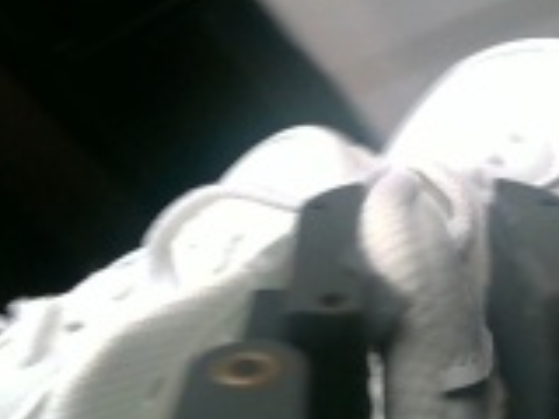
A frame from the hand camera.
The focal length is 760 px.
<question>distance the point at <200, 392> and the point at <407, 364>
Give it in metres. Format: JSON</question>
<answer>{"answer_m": 0.03}</answer>
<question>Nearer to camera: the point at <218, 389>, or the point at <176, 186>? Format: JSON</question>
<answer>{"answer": "point at <218, 389>"}</answer>
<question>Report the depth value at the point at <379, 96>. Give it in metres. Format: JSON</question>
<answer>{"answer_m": 1.80}</answer>
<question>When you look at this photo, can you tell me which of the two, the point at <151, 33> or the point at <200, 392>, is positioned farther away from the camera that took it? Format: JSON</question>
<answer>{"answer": "point at <151, 33>"}</answer>
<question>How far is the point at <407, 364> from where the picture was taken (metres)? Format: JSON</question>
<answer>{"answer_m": 0.10}</answer>
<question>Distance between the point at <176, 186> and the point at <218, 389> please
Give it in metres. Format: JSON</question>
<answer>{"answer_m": 1.42}</answer>
